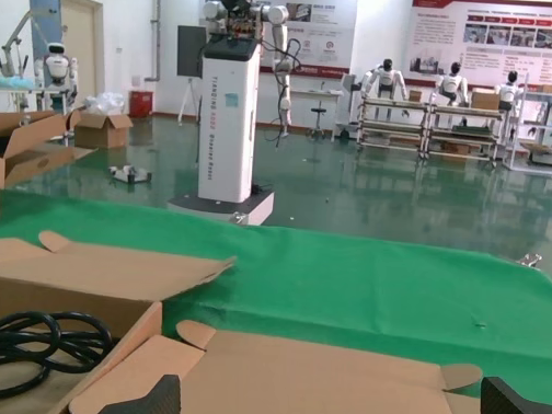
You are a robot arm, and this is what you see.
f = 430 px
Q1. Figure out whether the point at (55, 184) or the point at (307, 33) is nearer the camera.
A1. point at (55, 184)

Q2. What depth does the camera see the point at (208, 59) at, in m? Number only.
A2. 2.45

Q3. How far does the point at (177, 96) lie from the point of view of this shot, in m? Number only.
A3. 7.23

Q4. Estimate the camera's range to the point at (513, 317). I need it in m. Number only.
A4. 0.56

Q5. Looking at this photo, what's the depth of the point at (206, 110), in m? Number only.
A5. 2.53

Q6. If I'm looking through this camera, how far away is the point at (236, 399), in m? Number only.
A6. 0.37

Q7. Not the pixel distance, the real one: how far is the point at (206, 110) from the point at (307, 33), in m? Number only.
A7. 4.60

